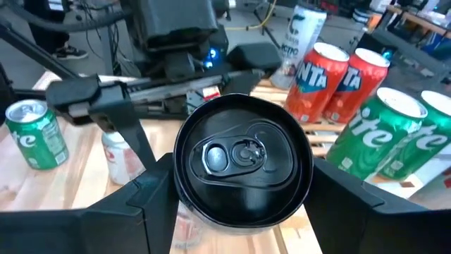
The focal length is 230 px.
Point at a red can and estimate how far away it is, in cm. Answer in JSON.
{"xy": [365, 76], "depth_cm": 34.9}
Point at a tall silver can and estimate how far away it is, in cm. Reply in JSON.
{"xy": [307, 20], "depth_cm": 38.3}
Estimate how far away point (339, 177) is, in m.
0.08
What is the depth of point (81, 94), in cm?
15.3
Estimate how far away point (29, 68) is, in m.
1.94
